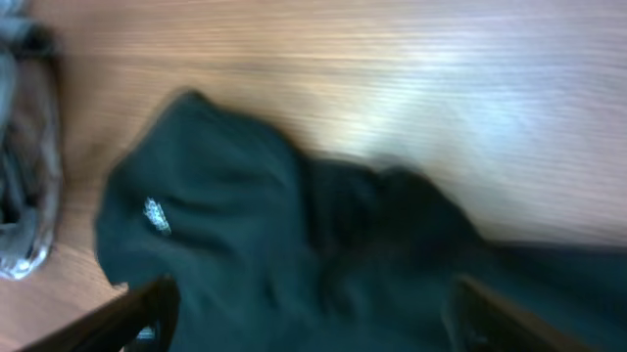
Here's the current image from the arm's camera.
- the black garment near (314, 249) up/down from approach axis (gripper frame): Down 7.1 centimetres.
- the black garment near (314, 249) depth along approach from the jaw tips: 11.1 centimetres.
